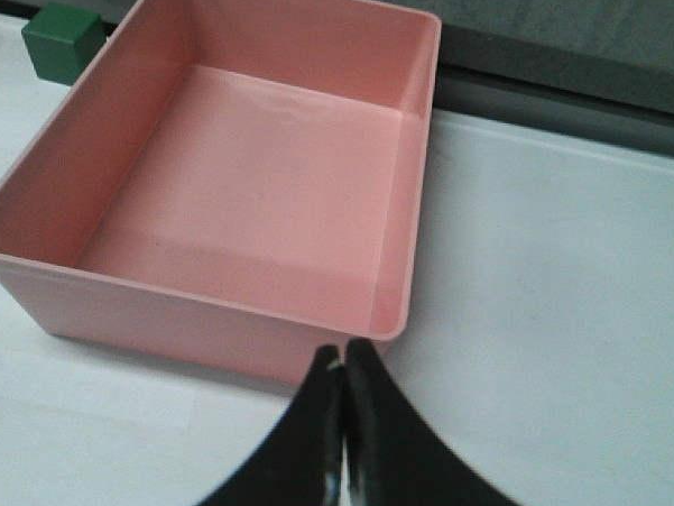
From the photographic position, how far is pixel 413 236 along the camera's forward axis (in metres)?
0.331

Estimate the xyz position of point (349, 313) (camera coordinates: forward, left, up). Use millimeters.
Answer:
(409, -9, -45)

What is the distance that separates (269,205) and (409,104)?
17.9 cm

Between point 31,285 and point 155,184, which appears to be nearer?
point 31,285

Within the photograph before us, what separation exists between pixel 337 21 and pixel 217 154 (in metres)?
0.159

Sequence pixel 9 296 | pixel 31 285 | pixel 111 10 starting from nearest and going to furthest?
pixel 31 285
pixel 9 296
pixel 111 10

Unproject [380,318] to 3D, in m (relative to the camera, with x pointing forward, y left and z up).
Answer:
(0.360, -0.028, -0.042)

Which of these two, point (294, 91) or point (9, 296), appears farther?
point (294, 91)

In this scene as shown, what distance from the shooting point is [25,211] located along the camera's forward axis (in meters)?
0.334

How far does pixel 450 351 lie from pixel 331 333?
0.146 meters

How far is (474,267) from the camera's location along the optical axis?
1.485 ft

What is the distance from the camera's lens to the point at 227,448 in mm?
345

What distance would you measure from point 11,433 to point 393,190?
12.87 inches

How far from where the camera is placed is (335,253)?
0.440 m

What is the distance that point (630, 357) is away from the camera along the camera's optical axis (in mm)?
422

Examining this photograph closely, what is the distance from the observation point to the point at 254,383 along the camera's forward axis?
370 mm

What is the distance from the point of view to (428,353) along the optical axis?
0.401 meters

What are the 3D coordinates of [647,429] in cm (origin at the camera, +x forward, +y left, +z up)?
(39.0, -21.6, -12.2)

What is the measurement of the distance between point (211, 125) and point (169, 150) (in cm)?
4.8

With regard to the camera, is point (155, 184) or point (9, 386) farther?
point (155, 184)

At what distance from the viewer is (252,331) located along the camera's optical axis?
0.307 m

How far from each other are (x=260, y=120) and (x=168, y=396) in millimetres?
269

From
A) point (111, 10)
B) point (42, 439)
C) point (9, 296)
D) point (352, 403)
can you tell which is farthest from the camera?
point (111, 10)
